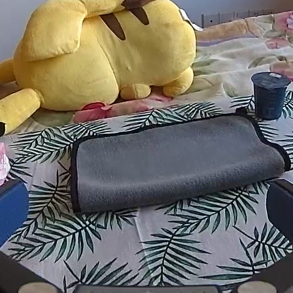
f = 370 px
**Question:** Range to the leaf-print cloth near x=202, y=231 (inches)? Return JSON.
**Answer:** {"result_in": 16.7}

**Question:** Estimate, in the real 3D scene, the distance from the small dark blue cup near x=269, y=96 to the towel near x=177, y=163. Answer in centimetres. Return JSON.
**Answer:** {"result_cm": 20.6}

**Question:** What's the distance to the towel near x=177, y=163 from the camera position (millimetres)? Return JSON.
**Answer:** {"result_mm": 520}

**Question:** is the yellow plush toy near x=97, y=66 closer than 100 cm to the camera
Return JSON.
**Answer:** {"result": true}

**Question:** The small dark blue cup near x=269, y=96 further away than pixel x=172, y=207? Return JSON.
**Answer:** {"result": true}

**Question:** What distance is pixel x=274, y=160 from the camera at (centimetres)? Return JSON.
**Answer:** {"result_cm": 47.6}

